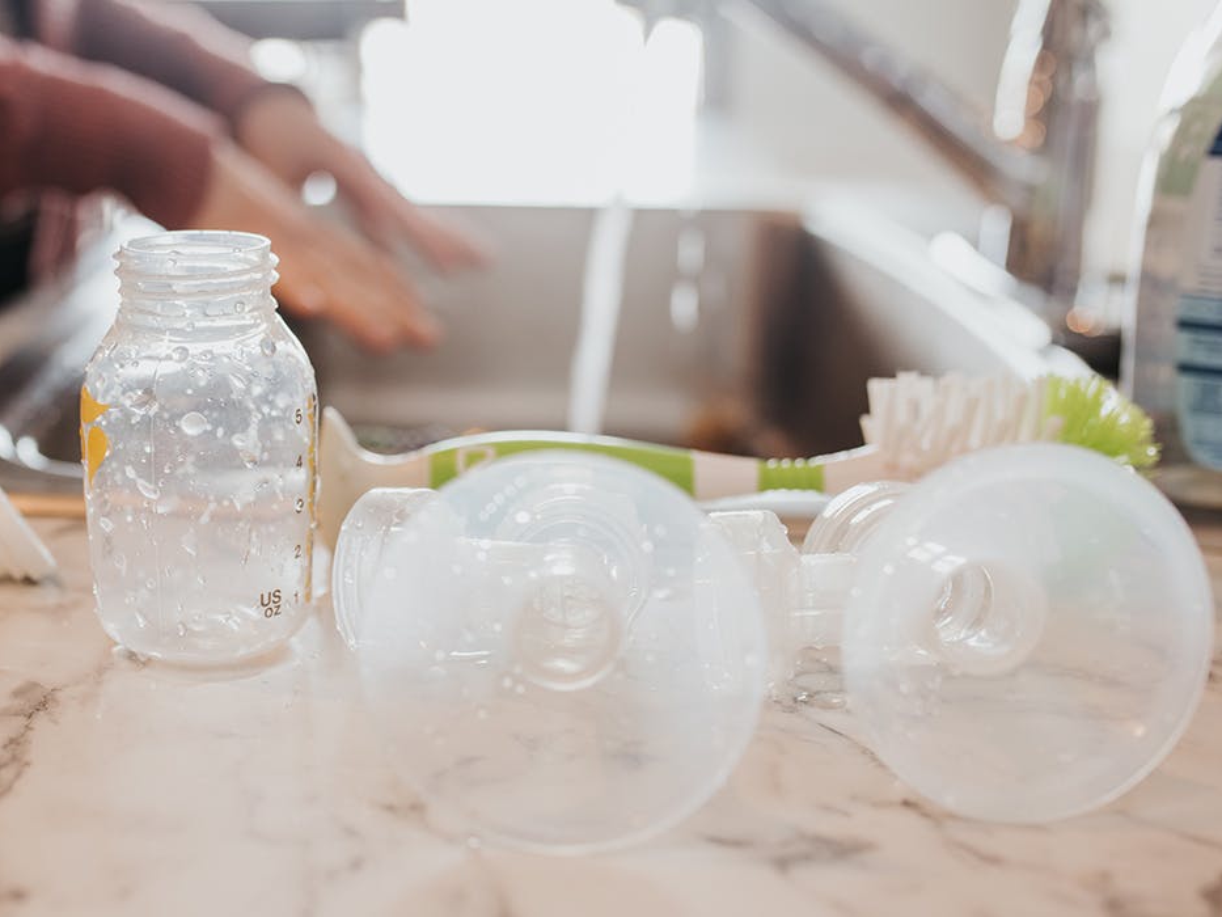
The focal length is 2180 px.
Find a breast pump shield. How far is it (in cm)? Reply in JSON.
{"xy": [998, 628], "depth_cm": 52.0}
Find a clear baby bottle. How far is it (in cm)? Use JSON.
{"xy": [198, 455], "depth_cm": 57.8}
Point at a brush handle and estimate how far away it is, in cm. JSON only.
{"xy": [664, 463], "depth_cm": 64.3}
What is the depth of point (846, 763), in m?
0.525
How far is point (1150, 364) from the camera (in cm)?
71.7
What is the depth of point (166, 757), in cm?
52.1
